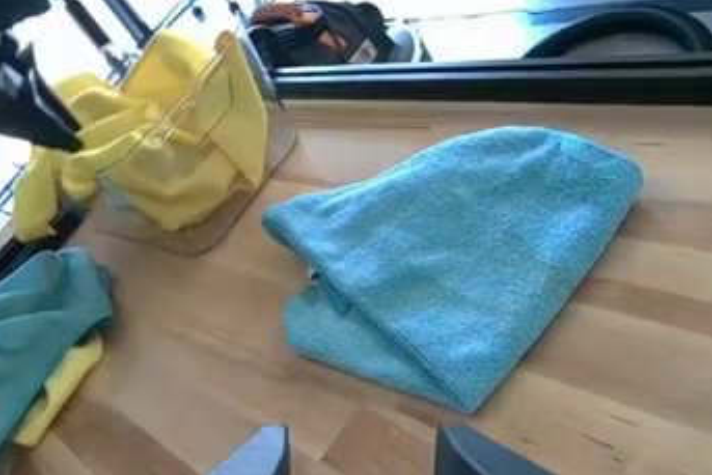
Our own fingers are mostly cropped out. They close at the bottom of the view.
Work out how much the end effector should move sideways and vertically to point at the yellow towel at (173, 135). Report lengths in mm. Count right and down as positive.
(-110, -21)

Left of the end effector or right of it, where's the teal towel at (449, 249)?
right

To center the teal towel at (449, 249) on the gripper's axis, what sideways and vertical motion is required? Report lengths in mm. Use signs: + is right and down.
(70, 33)

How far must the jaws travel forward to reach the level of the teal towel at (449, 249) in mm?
285

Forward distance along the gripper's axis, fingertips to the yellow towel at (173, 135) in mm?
419

